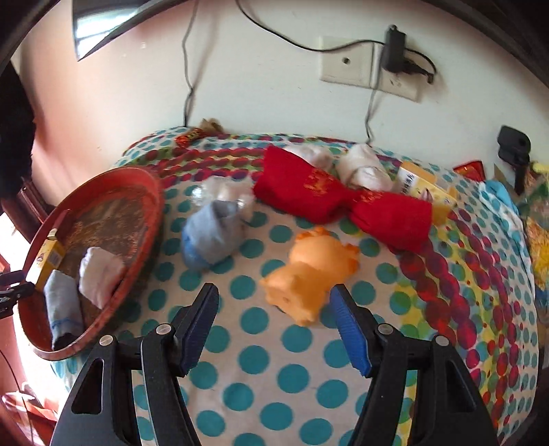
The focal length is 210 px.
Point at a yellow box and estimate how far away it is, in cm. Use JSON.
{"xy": [414, 182], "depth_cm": 21.3}
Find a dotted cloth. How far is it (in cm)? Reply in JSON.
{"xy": [269, 380], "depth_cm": 13.2}
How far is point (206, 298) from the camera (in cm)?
9.4
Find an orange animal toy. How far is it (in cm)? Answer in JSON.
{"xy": [321, 263], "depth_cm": 15.0}
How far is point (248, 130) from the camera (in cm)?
39.2
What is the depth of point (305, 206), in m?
0.21
